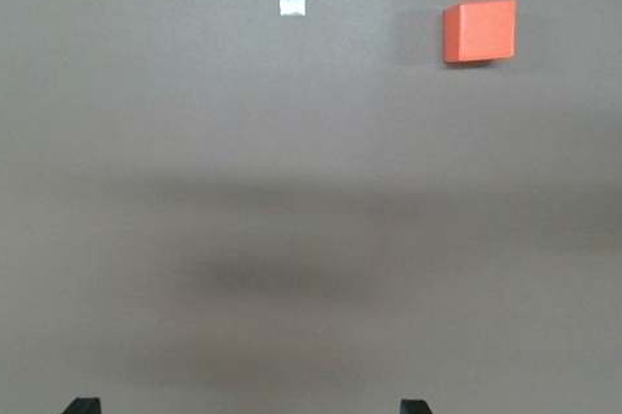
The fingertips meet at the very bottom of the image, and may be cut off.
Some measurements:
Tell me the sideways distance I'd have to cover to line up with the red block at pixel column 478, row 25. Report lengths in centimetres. Close to 18.3 cm to the right.
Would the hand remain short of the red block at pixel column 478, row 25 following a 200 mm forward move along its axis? yes
